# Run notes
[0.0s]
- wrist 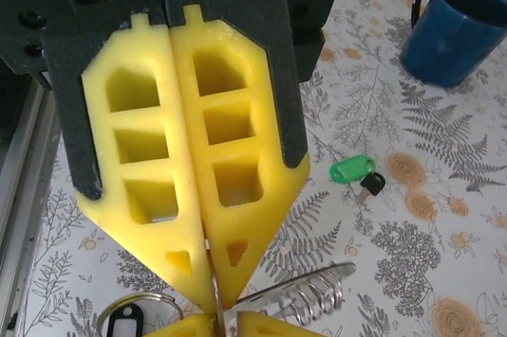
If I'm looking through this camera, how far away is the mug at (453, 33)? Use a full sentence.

The picture puts the mug at (453, 33) at a depth of 385 millimetres.

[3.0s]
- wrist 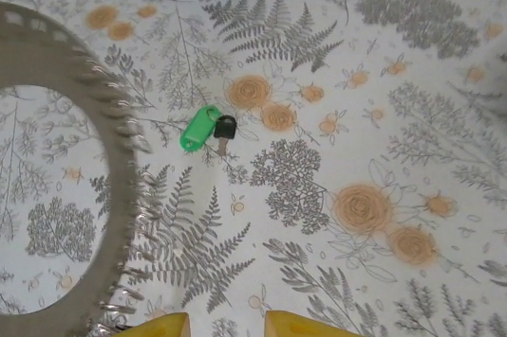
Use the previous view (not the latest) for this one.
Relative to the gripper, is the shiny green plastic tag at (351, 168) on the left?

no

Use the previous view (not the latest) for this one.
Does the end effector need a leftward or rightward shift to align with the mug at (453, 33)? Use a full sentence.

Horizontally, the mug at (453, 33) is offset from the gripper to the right.

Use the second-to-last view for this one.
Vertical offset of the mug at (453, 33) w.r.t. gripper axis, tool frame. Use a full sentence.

According to the wrist camera, the mug at (453, 33) sits relative to the claw's center line at 57 millimetres up.

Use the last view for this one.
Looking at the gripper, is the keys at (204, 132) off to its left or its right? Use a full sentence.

Measured against the claw, the keys at (204, 132) lie left.

